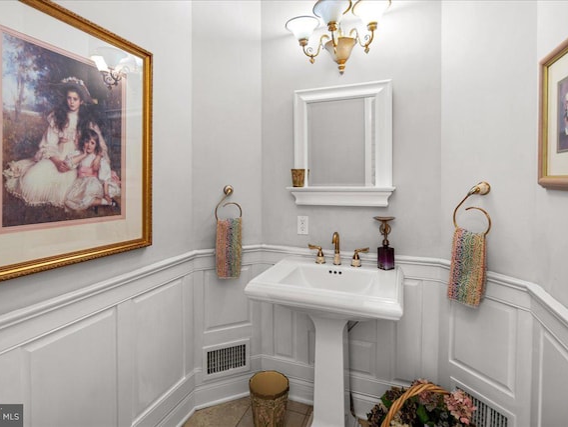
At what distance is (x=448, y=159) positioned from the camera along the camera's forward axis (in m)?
1.80

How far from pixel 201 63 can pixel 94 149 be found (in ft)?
3.07

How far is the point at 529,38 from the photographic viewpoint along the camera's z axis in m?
1.42

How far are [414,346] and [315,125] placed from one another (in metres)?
1.38

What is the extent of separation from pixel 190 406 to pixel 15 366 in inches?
46.1

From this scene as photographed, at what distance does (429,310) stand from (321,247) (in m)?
0.68

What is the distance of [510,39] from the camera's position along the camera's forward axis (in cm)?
150

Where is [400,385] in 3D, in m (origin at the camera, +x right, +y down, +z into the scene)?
(0.66, 0.98, 1.97)

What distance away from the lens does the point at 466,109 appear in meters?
1.70

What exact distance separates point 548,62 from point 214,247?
1780 mm

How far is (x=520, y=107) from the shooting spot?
1.46 meters

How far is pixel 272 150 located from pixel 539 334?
63.2 inches

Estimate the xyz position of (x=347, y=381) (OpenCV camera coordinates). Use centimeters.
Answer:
(38, 99, 204)

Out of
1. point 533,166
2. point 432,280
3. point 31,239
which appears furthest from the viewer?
point 432,280

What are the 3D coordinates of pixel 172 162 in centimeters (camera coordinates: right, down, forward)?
(-61, -28, 183)

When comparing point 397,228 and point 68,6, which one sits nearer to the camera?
point 68,6

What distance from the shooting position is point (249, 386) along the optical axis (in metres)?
2.03

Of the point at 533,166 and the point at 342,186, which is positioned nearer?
the point at 533,166

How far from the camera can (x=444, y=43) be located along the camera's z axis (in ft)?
5.89

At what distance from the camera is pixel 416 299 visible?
6.30 feet

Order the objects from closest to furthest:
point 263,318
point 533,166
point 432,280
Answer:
point 533,166
point 432,280
point 263,318

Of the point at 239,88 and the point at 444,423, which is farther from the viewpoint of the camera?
the point at 239,88

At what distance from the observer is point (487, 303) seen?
164 cm
